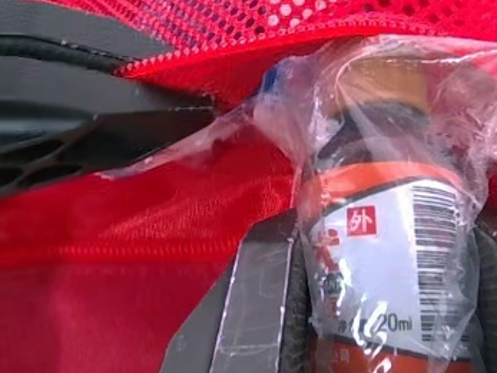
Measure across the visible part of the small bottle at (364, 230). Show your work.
Real span ≈ 2.1 cm
Edge pixels: (307, 237), (463, 220)
Span in the image = √((463 − 307)² + (237 − 220)²) = 157 px
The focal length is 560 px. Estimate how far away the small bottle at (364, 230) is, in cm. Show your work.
Distance from the camera = focal length × real span ÷ span in the image = 560 × 2.1 ÷ 157 = 7.5 cm
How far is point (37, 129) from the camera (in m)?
0.092
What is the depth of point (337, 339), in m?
0.071
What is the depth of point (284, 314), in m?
0.065
